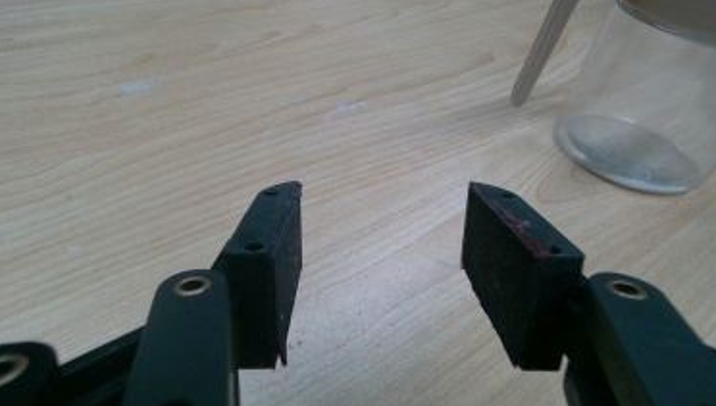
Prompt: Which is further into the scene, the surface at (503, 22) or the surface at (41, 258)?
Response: the surface at (503, 22)

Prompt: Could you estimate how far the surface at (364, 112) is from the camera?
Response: approx. 9.5 inches

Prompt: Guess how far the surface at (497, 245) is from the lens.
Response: approx. 3.4 inches

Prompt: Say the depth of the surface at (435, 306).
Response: approx. 6.1 inches

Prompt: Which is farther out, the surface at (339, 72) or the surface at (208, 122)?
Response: the surface at (339, 72)

